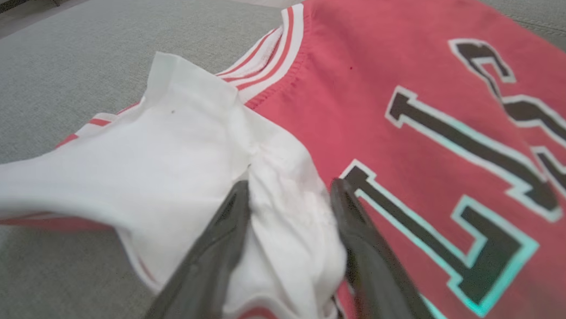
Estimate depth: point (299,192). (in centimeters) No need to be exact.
10 cm
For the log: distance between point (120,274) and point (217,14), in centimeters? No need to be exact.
26 cm
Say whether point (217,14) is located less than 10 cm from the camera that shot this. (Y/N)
N
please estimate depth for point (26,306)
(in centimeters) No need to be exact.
10 cm
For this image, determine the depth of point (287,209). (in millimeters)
89 mm
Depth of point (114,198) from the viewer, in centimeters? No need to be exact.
10 cm
